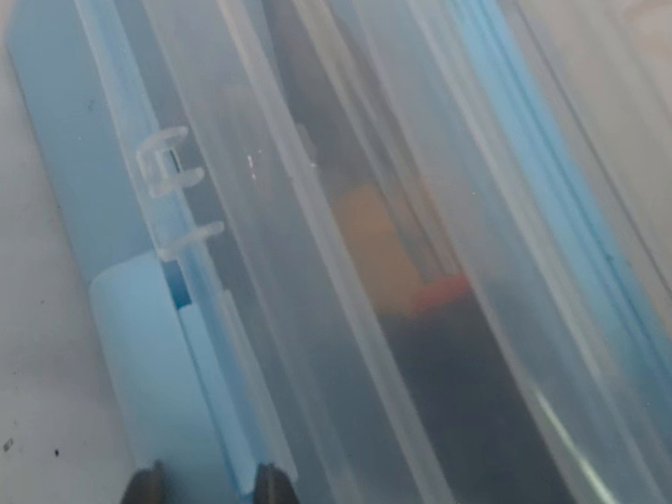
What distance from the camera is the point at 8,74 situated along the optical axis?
0.565 ft

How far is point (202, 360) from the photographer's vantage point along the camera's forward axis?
3.90 inches

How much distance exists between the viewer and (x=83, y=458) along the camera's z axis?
0.163 metres

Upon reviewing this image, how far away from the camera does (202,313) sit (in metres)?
0.104

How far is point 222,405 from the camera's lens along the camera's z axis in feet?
0.320

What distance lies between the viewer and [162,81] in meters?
0.107

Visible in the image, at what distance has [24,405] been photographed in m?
0.155

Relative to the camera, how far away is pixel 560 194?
0.334ft
